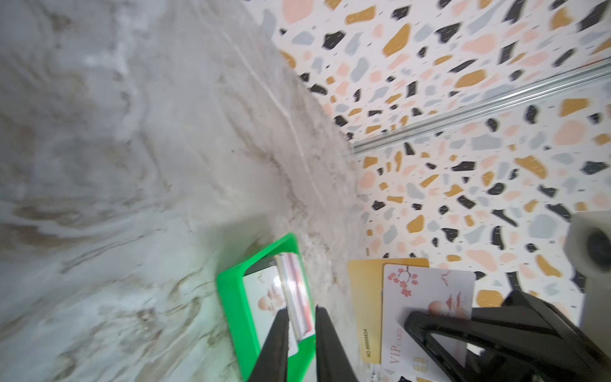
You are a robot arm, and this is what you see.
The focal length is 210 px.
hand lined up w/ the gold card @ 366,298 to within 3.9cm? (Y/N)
N

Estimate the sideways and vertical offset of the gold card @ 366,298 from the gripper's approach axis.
It's 5.0cm right and 4.4cm down.

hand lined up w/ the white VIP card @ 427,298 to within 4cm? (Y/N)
N

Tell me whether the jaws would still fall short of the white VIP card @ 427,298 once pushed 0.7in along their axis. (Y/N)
Y

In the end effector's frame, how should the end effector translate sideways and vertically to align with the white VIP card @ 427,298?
Go 8.5cm right and 3.0cm down.

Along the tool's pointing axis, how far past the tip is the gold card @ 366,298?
Roughly 5.0cm ahead of the tips.

